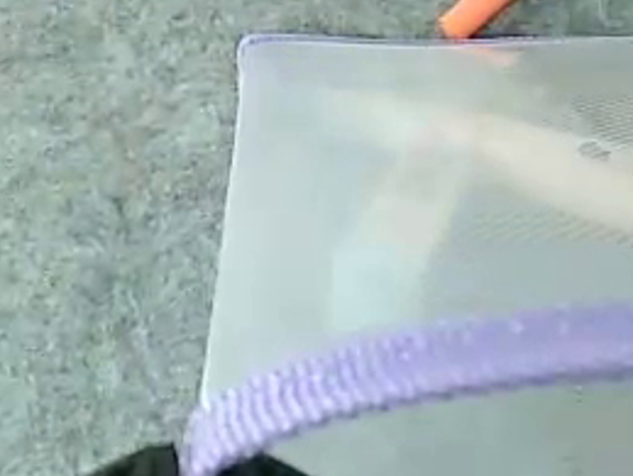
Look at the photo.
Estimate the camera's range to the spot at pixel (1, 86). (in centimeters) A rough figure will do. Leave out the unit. 27
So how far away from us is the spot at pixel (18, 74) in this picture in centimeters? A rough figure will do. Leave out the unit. 27
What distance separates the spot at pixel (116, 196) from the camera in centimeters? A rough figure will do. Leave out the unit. 27
